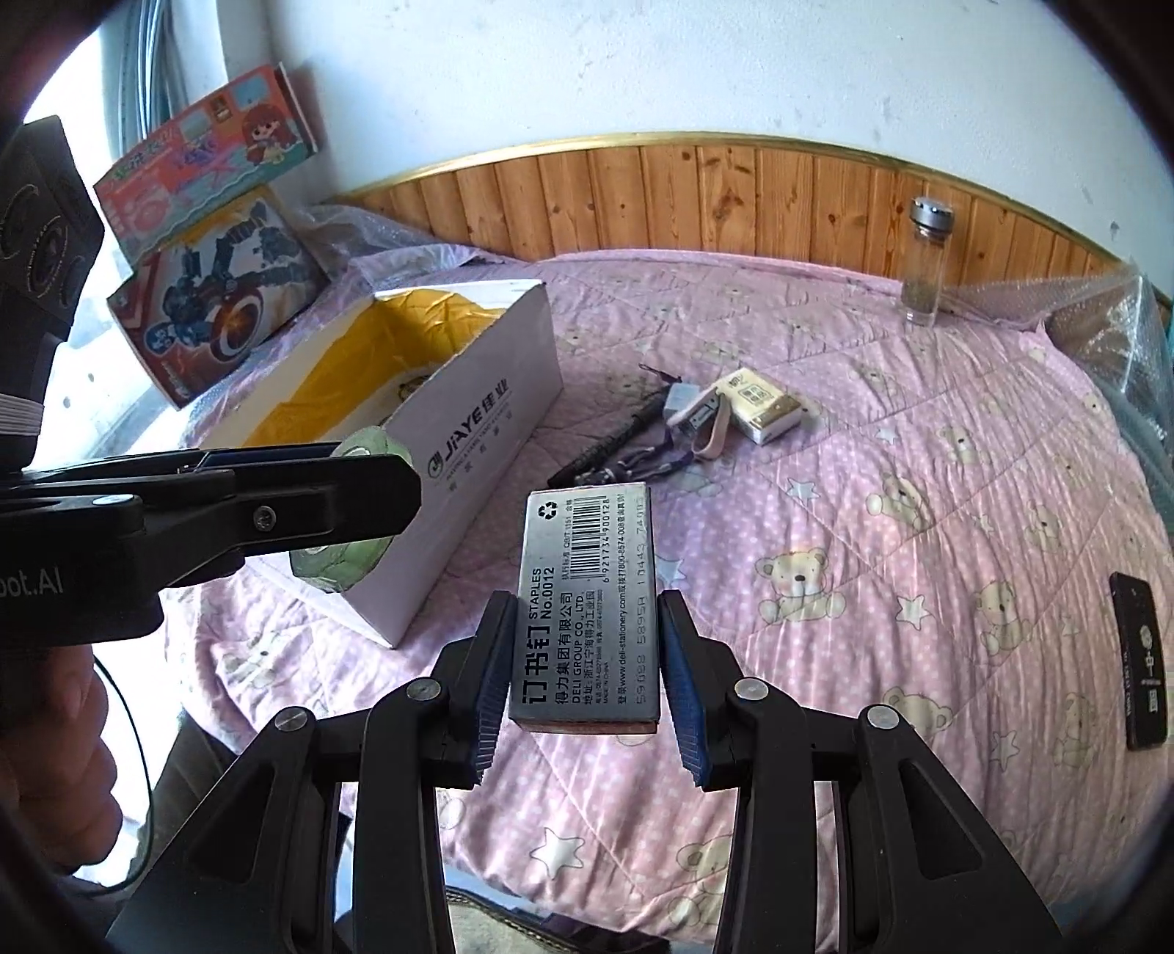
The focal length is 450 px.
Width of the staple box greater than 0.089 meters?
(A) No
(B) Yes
(A) No

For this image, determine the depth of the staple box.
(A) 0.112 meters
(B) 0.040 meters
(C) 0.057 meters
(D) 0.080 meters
(A) 0.112 meters

